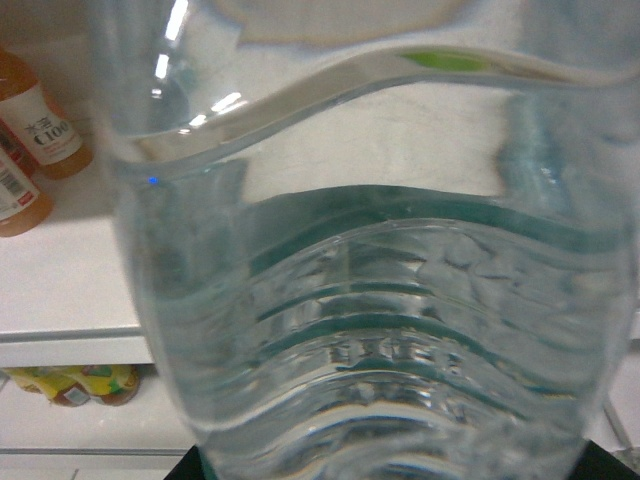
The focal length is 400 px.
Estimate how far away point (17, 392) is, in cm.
63.8
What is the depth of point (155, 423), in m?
0.564
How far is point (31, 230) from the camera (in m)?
0.440
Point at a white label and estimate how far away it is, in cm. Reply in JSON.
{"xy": [47, 134], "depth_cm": 46.1}
